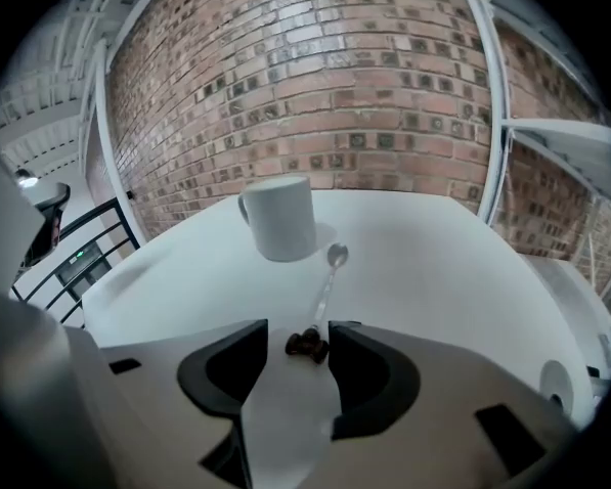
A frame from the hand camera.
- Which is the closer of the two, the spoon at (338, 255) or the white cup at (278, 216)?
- the white cup
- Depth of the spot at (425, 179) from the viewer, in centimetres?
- approx. 38.3 cm
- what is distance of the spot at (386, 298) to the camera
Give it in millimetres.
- approx. 135 mm
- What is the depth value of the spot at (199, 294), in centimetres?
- approx. 15.7 cm
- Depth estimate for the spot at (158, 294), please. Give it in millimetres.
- approx. 156 mm
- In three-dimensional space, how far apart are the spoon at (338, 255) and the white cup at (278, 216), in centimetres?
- approx. 9.1 cm
